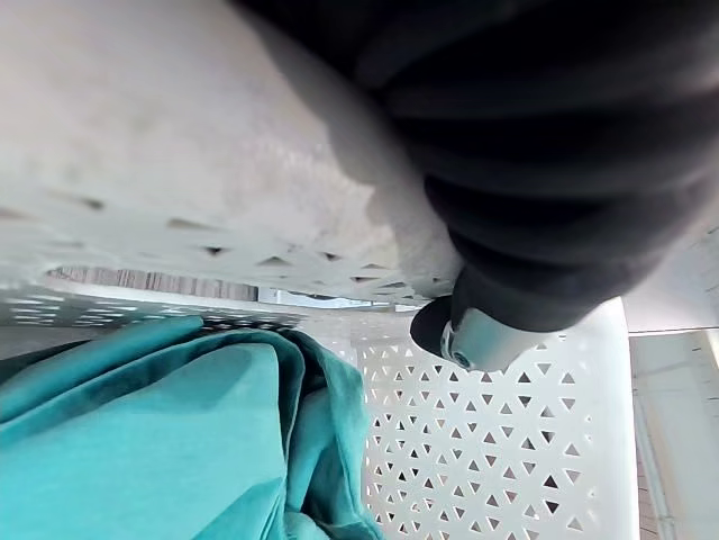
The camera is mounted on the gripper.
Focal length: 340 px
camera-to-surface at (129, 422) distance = 10 centimetres
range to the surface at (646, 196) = 5 centimetres
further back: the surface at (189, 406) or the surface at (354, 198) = The surface at (189, 406)
